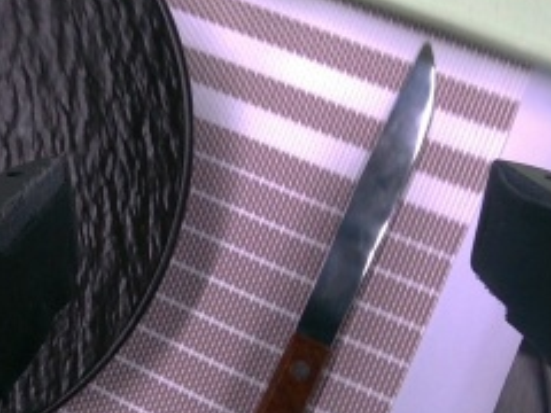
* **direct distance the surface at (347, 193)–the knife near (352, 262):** 1.0 inches
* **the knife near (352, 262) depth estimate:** 6.4 inches
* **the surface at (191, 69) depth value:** 7.0 inches
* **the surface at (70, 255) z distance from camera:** 3.7 inches
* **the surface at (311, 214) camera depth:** 6.8 inches
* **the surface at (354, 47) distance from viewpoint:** 7.0 inches
